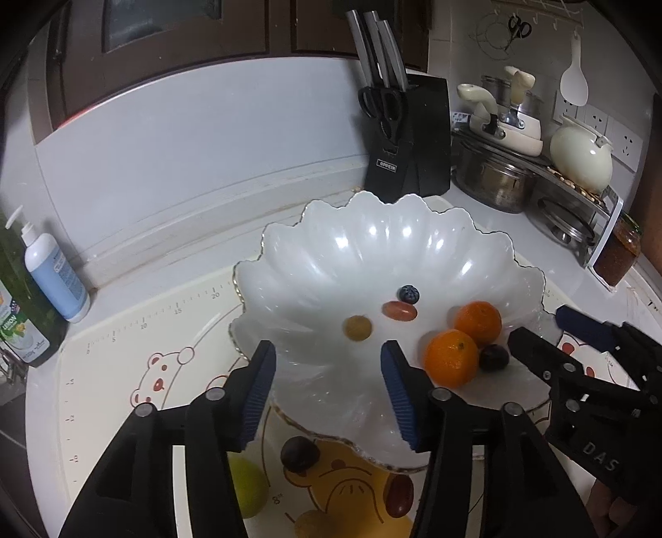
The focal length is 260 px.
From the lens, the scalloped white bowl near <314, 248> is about 27.0cm away.
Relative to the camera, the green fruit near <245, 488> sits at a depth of 10.8cm.
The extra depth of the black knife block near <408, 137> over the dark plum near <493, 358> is 15.2cm.
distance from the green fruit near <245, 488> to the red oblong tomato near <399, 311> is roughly 19.2cm
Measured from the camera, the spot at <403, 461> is 10.0cm away.
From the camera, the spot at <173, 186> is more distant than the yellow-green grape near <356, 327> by 6.2cm.
